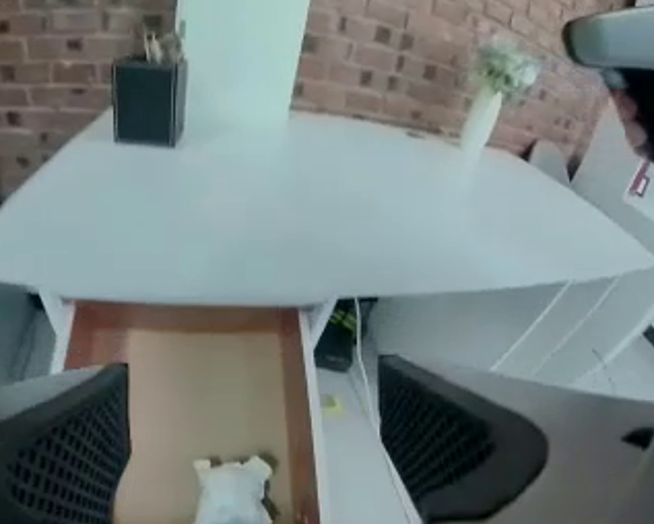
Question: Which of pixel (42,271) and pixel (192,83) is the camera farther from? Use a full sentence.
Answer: Looking at pixel (42,271) and pixel (192,83), the one further back is pixel (192,83).

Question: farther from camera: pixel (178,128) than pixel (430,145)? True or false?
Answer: false

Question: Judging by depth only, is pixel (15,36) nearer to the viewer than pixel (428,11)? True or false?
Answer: true

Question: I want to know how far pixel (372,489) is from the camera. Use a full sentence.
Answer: Pixel (372,489) sits 81 cm from the camera.

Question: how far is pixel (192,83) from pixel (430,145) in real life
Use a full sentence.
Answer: The real-world distance between pixel (430,145) and pixel (192,83) is approximately 58 cm.

